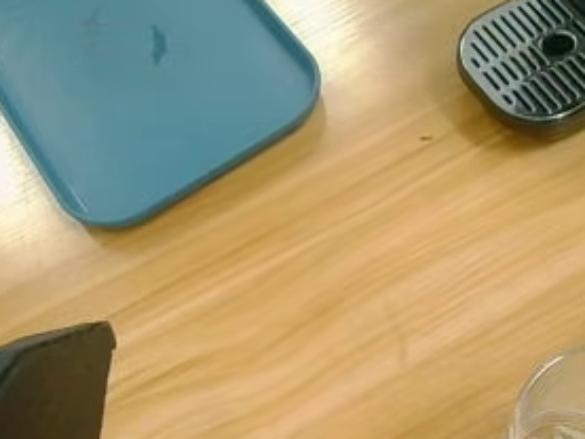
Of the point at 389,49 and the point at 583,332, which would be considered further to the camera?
the point at 389,49

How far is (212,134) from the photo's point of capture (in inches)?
15.80

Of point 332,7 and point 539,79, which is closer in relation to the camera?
point 539,79

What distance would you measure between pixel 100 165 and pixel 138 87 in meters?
0.059

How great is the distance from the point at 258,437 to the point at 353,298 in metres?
0.089

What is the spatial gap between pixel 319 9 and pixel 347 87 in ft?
0.218

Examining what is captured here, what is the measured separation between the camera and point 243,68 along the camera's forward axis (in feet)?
1.392

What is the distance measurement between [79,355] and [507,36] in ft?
1.085

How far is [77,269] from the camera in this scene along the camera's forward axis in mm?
369

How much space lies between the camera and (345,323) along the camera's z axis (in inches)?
12.76

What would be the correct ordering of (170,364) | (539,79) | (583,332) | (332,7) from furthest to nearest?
(332,7), (539,79), (170,364), (583,332)

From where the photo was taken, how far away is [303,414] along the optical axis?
0.989 ft

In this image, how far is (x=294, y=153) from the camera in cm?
38.8

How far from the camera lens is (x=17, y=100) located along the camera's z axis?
441 mm

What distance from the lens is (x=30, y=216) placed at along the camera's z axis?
0.393 metres

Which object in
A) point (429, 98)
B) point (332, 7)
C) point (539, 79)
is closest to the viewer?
point (539, 79)

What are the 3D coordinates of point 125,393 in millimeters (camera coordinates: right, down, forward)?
(-87, 90, 324)

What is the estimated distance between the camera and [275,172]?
383 millimetres

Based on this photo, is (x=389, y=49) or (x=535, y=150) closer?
(x=535, y=150)

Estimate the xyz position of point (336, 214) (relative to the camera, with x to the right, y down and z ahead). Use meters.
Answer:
(0.025, -0.003, 0.361)

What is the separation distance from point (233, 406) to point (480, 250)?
155mm

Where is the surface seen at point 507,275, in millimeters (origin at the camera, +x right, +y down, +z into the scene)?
(113, 28, 323)

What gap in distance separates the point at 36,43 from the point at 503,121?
0.306m
